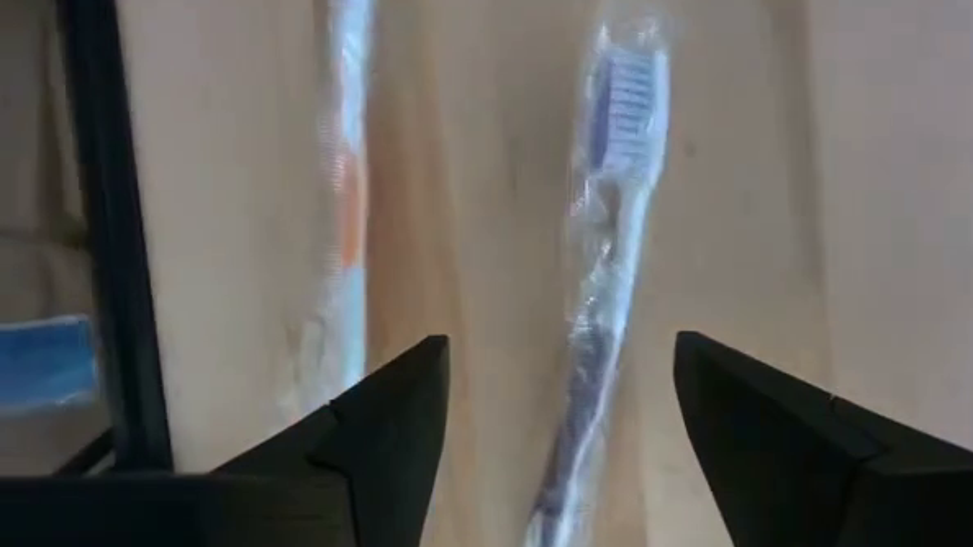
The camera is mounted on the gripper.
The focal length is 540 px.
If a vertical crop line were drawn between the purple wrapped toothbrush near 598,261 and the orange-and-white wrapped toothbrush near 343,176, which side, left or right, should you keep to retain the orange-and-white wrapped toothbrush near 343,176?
left

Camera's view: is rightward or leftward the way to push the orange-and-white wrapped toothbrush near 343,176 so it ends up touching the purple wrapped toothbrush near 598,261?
rightward

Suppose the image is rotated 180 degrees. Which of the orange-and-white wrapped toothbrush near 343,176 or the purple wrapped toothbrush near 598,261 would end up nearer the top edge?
the purple wrapped toothbrush

